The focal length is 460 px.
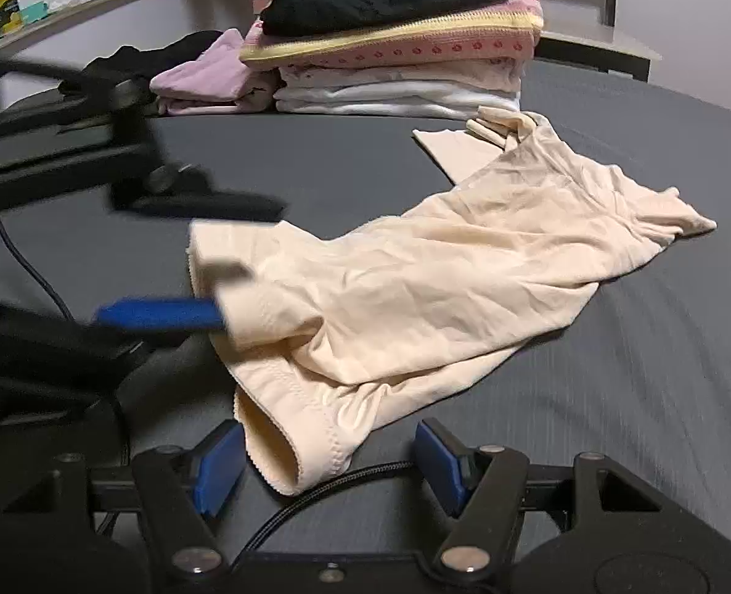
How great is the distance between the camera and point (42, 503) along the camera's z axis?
63mm

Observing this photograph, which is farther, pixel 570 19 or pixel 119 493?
pixel 570 19

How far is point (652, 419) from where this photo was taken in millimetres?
160

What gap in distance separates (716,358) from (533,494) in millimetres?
171

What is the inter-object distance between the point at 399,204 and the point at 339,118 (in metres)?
0.154

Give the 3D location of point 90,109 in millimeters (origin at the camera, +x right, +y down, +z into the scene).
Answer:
(-92, -65, 123)

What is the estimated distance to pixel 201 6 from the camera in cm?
123.1

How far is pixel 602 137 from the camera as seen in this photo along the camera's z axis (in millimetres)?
343

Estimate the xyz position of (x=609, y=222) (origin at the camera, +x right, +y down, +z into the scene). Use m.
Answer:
(0.140, -0.043, 0.229)

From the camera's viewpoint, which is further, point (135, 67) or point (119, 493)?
point (135, 67)

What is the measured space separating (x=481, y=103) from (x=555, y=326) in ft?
0.785

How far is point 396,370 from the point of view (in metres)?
0.176

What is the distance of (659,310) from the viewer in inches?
7.98

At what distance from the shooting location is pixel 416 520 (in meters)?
0.145

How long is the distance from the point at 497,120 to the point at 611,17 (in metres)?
1.315

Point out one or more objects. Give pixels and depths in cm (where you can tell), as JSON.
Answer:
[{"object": "black cable", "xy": [325, 488]}, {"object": "dark grey bed", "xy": [662, 386], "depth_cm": 17.1}, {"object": "cream undergarment", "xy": [446, 293], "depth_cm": 18.7}]

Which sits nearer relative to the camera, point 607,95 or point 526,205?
point 526,205

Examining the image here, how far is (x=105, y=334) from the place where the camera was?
0.477ft
